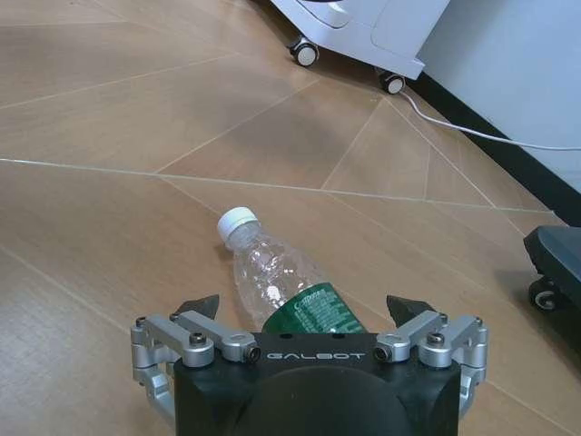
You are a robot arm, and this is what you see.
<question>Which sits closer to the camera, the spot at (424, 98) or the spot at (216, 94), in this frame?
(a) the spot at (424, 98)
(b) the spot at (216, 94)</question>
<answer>b</answer>
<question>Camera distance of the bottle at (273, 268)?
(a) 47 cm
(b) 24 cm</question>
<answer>b</answer>
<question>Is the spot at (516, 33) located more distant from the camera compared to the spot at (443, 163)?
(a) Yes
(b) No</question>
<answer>a</answer>
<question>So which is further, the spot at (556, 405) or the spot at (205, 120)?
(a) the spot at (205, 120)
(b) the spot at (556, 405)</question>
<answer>a</answer>
